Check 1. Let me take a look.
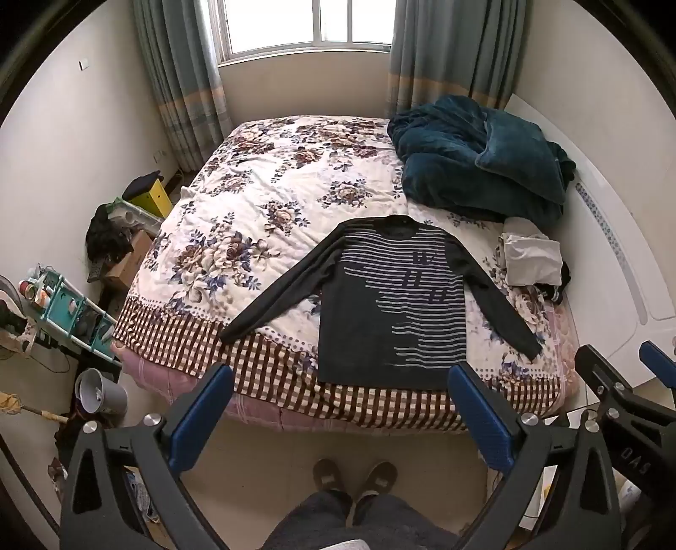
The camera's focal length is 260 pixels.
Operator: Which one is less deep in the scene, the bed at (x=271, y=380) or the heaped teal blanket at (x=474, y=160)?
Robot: The bed
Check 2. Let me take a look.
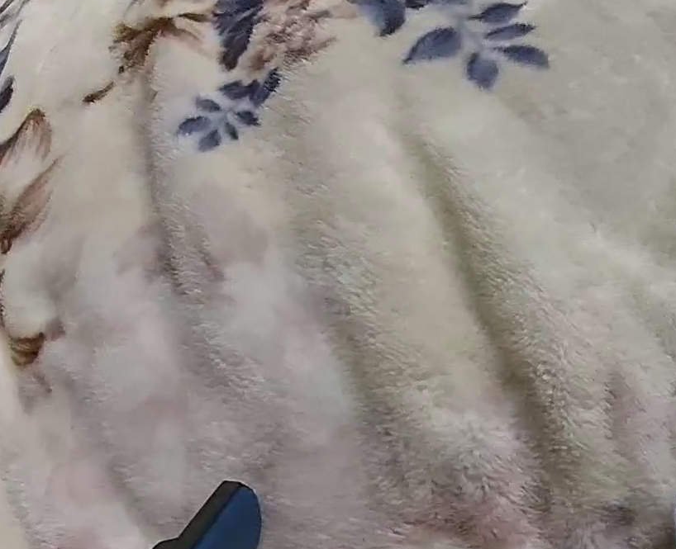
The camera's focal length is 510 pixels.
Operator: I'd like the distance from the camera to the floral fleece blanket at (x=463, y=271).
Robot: 4.7 inches
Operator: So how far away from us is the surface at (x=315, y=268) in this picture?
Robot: 5.0 inches
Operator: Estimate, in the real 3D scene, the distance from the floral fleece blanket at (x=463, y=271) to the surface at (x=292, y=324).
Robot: 1.7 inches
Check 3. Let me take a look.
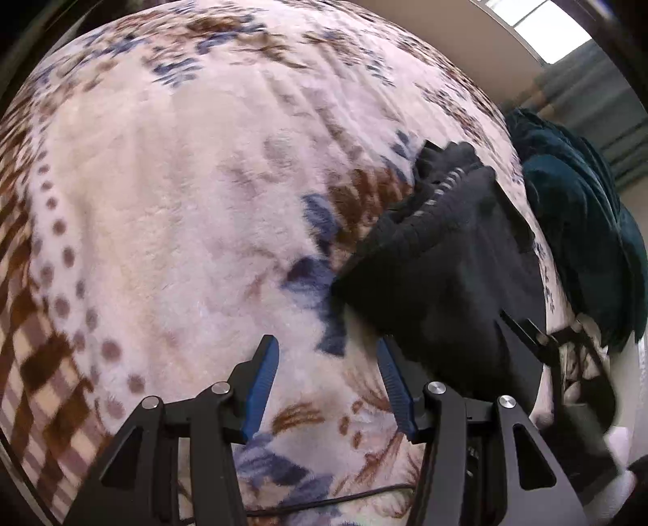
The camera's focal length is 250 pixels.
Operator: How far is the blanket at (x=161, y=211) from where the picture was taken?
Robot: 4.5 inches
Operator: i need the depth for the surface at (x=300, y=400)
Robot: 4.8 inches
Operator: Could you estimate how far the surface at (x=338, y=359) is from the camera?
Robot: 5.5 inches
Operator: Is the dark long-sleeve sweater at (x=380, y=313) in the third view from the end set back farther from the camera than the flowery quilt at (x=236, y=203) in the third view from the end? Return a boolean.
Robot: False
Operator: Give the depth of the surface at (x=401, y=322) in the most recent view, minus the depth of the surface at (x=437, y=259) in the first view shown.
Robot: -27.6 inches
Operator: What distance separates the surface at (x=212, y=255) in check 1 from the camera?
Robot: 33.2 inches
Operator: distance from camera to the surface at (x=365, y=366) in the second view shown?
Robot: 4.5 inches
